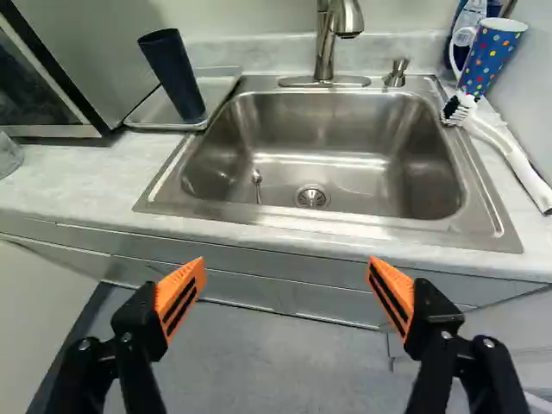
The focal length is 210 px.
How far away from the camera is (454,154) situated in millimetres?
394

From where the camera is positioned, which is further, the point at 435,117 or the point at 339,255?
the point at 435,117

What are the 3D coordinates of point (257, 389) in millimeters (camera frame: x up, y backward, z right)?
(-746, -879, -112)

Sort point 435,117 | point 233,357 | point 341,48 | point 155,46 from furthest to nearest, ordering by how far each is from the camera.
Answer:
point 233,357 > point 341,48 > point 435,117 > point 155,46

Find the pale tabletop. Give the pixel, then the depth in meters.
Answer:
(96, 182), 0.434 meters

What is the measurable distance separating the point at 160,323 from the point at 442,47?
83.0 centimetres

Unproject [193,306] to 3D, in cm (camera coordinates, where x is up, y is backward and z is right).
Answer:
(-47.8, -108.3, -47.2)

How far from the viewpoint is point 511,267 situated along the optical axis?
0.892 ft

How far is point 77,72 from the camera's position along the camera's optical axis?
399mm

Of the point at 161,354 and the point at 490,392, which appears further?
the point at 161,354

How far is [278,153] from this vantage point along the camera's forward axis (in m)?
0.72

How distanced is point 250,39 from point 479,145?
65.1cm

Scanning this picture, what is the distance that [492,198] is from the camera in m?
0.33

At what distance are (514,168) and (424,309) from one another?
1.419ft

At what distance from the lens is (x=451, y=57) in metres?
0.49

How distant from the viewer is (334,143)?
0.68 meters

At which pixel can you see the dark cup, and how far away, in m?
(177, 75), 0.454 m

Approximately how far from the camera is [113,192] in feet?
1.35

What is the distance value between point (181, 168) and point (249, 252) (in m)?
0.24
